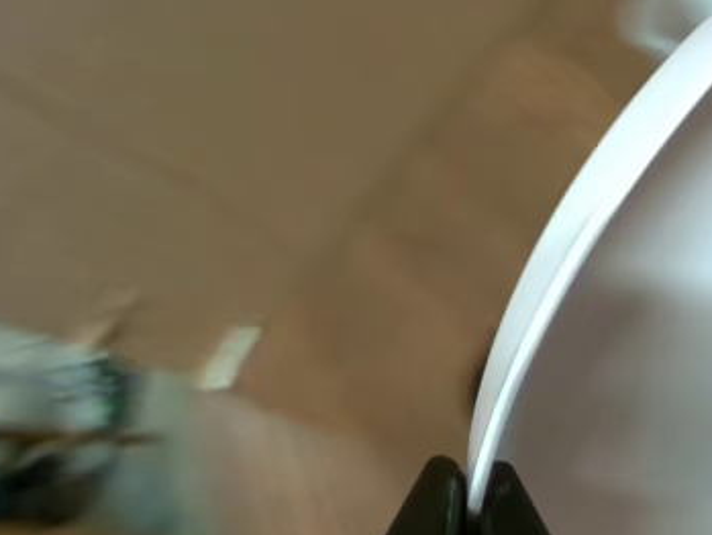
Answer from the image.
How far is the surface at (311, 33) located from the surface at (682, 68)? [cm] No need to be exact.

41 centimeters

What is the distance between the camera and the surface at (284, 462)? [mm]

511 millimeters

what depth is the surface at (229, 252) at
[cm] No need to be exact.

54 centimeters

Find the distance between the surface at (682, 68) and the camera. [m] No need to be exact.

0.07 meters

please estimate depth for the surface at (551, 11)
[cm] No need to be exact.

49 centimeters

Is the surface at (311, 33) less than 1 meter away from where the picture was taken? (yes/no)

yes

